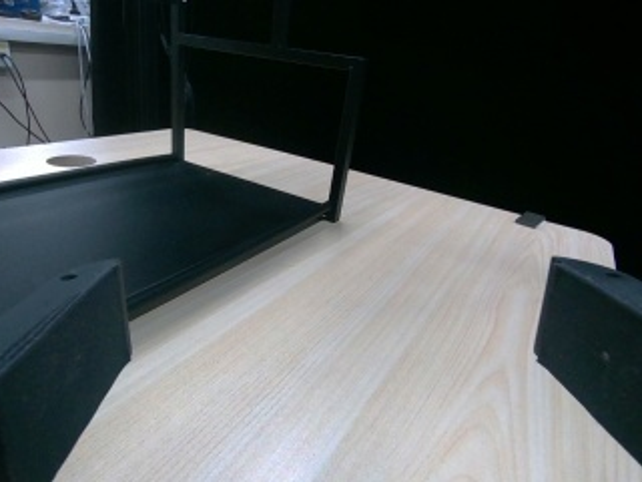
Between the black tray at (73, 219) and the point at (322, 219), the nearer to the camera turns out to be the black tray at (73, 219).
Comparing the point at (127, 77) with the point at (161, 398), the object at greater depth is the point at (127, 77).
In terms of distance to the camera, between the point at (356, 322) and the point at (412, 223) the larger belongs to the point at (412, 223).
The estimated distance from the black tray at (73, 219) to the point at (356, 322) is 21.0 cm.
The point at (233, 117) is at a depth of 131.3 cm.
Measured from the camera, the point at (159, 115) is 131.8 cm away.
